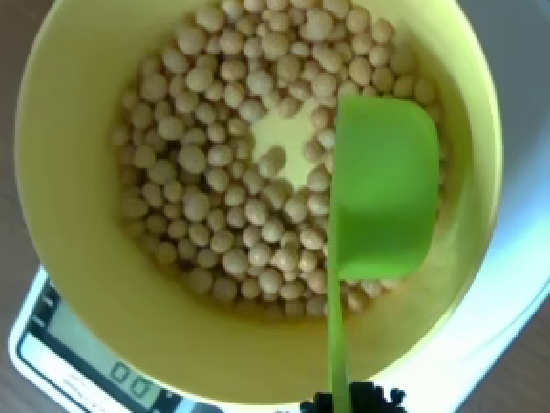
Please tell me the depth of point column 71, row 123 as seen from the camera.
182 millimetres
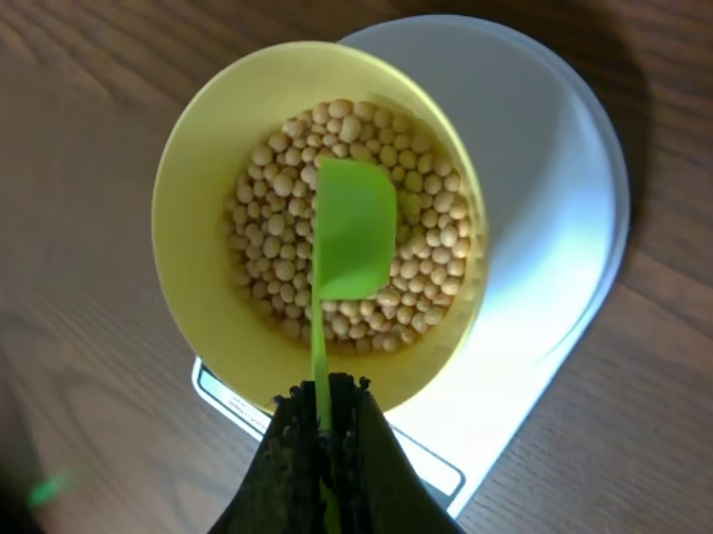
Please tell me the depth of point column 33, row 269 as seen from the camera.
333 millimetres
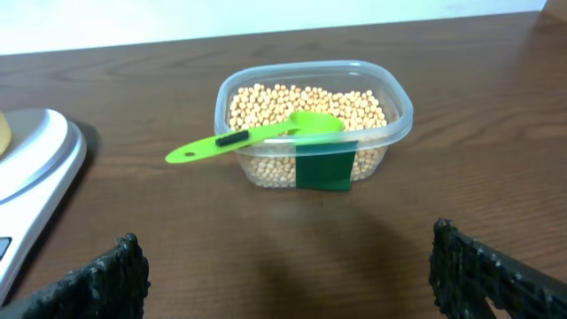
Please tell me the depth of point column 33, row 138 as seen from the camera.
276 millimetres
